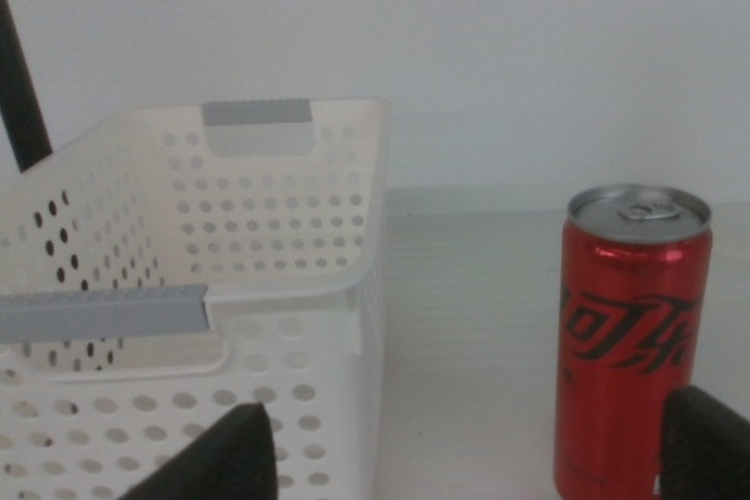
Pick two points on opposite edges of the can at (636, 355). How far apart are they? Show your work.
True size ≈ 5.1 cm
Opposite edges: (559, 348), (693, 361)
Apparent size = √((693 - 559)² + (361 - 348)²) = 135 px
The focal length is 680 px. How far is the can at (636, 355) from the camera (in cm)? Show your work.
Depth = focal length × true size / apparent size = 680 × 5.1 / 135 = 25.7 cm
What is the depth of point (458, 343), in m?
0.445
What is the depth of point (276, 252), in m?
0.500
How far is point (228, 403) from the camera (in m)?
0.248
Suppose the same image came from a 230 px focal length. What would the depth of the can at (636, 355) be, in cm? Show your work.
Depth = focal length × true size / apparent size = 230 × 5.1 / 135 = 8.7 cm
